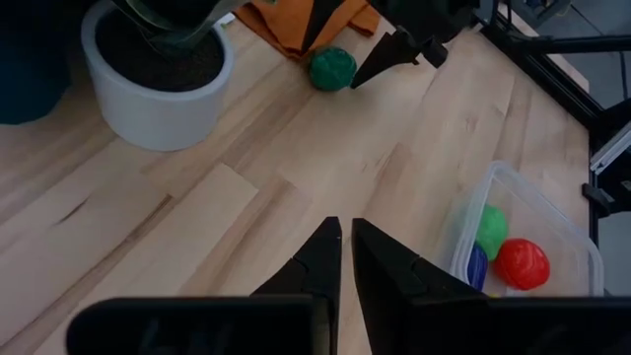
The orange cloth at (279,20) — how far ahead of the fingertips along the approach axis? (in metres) 0.314
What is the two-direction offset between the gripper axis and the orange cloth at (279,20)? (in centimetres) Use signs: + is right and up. [-5.6, 10.5]
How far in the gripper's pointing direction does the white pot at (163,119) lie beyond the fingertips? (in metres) 0.126
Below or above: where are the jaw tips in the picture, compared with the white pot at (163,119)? below
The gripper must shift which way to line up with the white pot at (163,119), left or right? left
